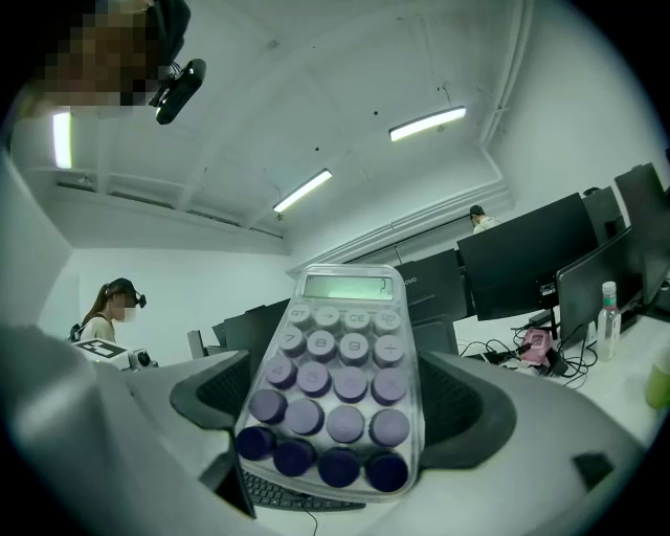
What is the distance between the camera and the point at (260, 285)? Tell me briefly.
Around 9.9 ft.
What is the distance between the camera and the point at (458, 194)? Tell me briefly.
Around 7.5 ft.
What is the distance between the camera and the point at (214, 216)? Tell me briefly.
Around 8.6 ft.
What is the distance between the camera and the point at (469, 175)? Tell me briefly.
Around 7.2 ft.
